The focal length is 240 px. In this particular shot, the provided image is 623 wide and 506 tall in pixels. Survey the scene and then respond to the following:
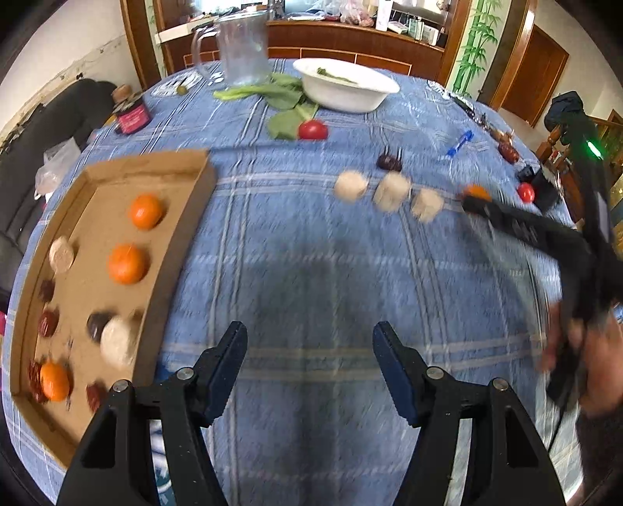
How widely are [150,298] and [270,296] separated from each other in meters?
0.08

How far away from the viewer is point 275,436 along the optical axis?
12.0 cm

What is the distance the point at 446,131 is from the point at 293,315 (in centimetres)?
35.8

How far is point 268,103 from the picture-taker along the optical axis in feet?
0.94

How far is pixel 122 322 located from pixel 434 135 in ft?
1.34

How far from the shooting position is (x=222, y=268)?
0.17m

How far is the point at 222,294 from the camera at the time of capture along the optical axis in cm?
16.3

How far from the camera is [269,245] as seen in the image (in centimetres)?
18.2

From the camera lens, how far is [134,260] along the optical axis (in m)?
0.15

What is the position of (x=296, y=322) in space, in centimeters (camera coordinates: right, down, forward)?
(-0.9, 4.1, 15.6)

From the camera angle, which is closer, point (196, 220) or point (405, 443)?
point (405, 443)

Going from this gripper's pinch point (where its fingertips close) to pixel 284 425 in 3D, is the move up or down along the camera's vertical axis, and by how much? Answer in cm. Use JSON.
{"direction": "down", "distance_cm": 6.8}

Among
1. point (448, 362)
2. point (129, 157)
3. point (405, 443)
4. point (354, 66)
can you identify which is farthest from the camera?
point (354, 66)

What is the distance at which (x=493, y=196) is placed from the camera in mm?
224

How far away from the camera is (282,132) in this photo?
0.25 meters

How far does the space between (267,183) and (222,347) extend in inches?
6.38

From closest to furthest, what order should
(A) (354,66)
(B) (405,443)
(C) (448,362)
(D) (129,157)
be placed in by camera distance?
1. (B) (405,443)
2. (C) (448,362)
3. (D) (129,157)
4. (A) (354,66)

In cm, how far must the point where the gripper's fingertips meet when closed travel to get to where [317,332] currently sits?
2.7

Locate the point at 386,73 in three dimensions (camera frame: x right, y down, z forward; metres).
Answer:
(0.167, -0.417, 0.387)

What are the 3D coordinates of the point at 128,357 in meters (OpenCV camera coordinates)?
(-0.116, 0.061, 0.111)

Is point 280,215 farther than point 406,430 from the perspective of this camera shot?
Yes

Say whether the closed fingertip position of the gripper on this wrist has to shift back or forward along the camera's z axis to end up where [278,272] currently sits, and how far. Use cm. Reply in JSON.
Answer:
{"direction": "forward", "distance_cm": 4.1}

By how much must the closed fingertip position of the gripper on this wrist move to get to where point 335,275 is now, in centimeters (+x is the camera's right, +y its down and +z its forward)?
(1.8, -2.5, 4.3)

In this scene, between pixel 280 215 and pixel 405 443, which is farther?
pixel 280 215

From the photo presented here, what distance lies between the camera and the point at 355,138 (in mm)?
252

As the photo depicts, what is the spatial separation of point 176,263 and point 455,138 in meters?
0.40

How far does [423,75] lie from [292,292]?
3.076 feet
